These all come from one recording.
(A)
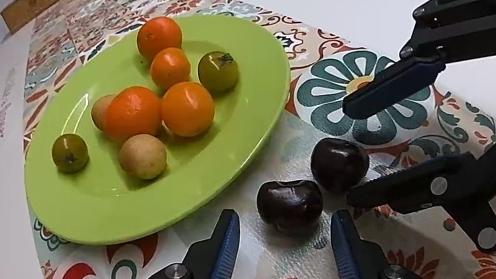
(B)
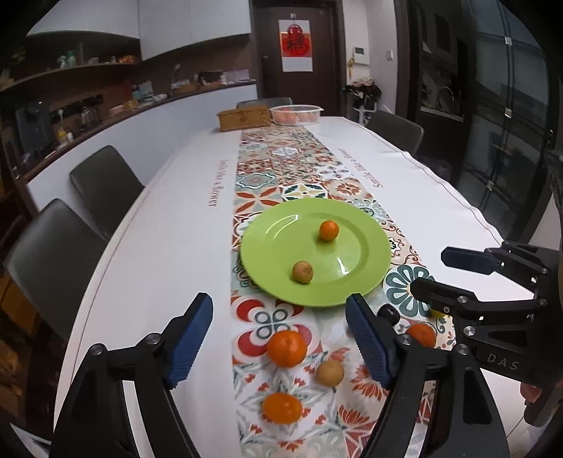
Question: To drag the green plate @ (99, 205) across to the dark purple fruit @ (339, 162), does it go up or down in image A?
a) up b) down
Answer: a

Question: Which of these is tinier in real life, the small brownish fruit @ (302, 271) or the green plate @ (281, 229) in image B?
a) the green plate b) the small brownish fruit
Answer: b

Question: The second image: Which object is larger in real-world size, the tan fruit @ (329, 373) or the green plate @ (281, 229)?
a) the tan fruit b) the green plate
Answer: b

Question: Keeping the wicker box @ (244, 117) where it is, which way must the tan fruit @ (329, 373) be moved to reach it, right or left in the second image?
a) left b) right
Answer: a

